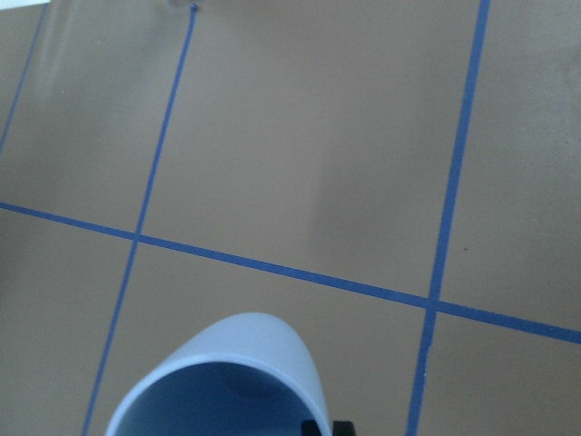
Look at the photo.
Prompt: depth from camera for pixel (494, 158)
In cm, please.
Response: 39.9 cm

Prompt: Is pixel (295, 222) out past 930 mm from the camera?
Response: no

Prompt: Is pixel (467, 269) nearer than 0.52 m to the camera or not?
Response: yes

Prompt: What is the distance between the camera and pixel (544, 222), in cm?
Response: 36.9 cm

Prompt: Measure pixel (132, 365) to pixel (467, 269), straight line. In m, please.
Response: 0.416 m

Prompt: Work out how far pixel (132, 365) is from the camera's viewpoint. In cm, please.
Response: 53.1 cm

